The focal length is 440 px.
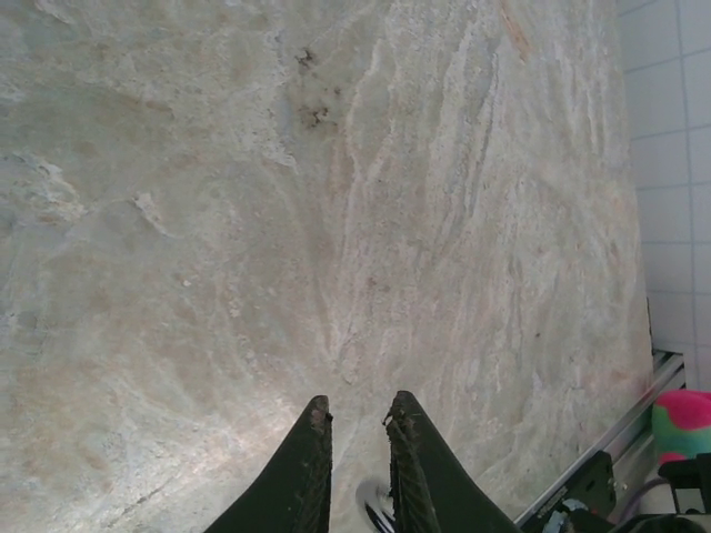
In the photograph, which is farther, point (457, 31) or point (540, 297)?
point (540, 297)

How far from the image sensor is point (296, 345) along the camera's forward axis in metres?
0.254

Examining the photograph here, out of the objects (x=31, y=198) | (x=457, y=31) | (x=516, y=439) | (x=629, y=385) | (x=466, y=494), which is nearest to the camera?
(x=466, y=494)

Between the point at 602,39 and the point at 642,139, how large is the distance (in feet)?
0.515

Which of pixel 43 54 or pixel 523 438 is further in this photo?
pixel 523 438

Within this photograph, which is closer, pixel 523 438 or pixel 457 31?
pixel 457 31

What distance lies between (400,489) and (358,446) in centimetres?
21.9

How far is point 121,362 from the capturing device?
20.4 cm

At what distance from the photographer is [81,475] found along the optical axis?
0.644 feet

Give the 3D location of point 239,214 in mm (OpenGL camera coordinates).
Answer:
(-61, 29, -233)

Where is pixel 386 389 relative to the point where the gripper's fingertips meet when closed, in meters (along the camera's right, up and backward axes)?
(0.020, -0.048, -0.197)

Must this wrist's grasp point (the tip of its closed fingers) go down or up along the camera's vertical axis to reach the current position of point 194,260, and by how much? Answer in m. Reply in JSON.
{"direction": "up", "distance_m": 0.037}

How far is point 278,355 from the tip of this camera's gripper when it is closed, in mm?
160

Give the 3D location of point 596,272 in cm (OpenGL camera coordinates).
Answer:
(24.5, -0.4, -43.8)

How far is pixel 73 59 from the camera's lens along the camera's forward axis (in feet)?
0.620

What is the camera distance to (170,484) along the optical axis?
0.218 m

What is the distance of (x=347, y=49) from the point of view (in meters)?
0.266

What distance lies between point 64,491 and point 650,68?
0.657m

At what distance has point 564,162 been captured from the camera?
401 mm

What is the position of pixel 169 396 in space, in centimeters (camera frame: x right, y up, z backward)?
(-9.2, -6.4, -21.6)

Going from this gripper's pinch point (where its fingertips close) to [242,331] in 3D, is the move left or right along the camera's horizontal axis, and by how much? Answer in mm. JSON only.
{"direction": "left", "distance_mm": 62}

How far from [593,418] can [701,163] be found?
0.313 m

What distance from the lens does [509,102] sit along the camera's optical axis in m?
0.353

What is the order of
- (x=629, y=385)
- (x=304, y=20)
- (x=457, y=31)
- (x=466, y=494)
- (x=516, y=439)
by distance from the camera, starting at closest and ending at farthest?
(x=466, y=494) → (x=304, y=20) → (x=457, y=31) → (x=516, y=439) → (x=629, y=385)

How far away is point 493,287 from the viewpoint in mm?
351

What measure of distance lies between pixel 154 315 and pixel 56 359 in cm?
4.4
